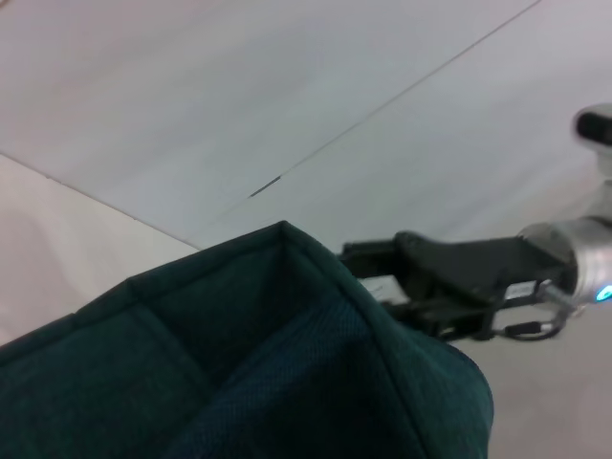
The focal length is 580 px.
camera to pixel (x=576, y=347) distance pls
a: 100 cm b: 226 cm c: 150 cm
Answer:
c: 150 cm
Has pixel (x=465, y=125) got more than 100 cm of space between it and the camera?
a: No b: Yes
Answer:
a: No
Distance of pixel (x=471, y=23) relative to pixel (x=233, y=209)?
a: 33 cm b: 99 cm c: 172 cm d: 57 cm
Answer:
a: 33 cm
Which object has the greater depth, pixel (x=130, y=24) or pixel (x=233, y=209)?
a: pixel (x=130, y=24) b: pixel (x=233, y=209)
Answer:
b: pixel (x=233, y=209)
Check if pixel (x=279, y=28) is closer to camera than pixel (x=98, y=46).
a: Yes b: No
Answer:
b: No
